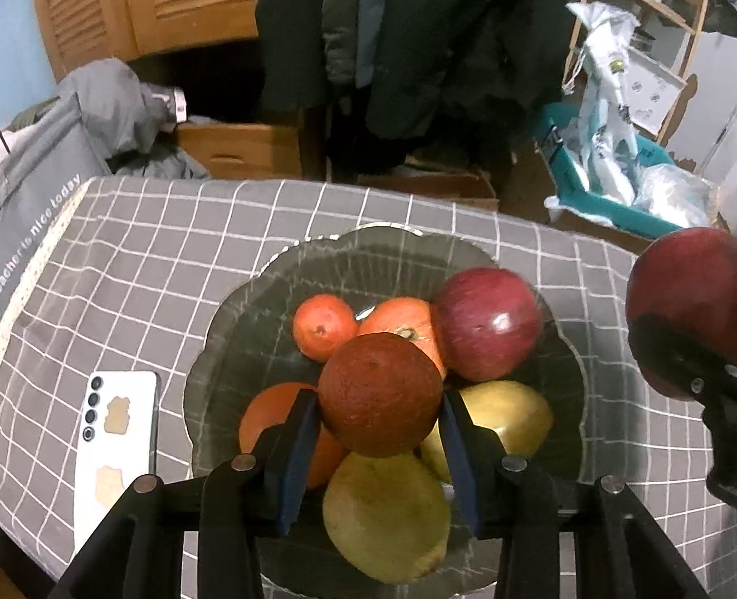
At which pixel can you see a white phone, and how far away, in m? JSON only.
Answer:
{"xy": [115, 445], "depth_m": 0.181}

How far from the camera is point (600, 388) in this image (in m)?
0.20

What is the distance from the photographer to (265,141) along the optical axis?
64.8 centimetres

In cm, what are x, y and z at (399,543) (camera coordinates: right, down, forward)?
(1.3, 11.0, 12.5)

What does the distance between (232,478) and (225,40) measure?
27.41 inches

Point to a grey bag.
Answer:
[6,211]

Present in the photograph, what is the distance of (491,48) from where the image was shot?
0.41 metres

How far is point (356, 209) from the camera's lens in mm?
291

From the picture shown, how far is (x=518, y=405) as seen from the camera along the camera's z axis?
0.16 meters

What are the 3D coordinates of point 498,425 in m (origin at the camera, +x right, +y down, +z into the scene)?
(0.067, 0.064, 0.157)

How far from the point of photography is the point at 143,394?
210mm

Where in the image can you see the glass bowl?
[246, 300]

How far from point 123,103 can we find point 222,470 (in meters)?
0.68

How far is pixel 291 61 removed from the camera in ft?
1.35

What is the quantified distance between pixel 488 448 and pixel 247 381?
183 mm

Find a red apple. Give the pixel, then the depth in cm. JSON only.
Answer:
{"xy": [486, 323], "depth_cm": 16.7}

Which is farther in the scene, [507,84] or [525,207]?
[525,207]

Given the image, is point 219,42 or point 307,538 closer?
point 307,538

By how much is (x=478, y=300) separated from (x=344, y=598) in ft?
0.56

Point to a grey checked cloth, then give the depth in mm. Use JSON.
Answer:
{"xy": [167, 244], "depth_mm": 280}

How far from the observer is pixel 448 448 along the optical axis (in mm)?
95

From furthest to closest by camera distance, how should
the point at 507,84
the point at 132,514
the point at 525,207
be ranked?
the point at 525,207 > the point at 507,84 > the point at 132,514
